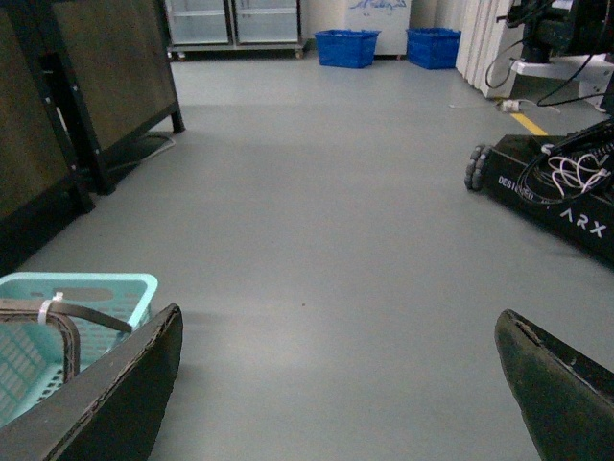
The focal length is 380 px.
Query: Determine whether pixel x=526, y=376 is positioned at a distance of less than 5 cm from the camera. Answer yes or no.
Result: no
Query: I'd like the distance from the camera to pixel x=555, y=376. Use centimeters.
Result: Estimated at 7.8 cm.
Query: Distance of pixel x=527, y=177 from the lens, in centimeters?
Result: 107.4 cm or so.
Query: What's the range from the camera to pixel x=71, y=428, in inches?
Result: Approximately 2.4 in.
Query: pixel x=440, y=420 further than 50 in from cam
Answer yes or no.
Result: no
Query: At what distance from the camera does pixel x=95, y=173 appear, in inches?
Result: 50.3 in or so.
